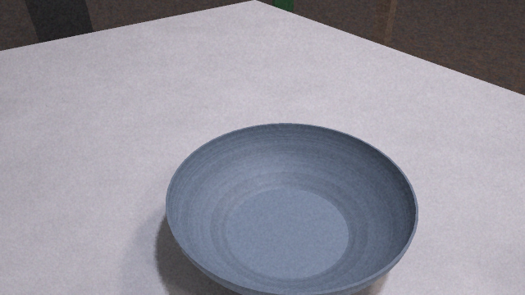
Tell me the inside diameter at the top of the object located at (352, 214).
16.8cm

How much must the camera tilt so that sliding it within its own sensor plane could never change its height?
55 deg

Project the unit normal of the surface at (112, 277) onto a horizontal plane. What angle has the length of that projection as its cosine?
90 deg

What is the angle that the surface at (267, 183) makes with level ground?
29 deg

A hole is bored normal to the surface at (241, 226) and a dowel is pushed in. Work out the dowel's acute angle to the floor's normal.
0 deg

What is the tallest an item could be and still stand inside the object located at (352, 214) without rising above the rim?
4.1cm

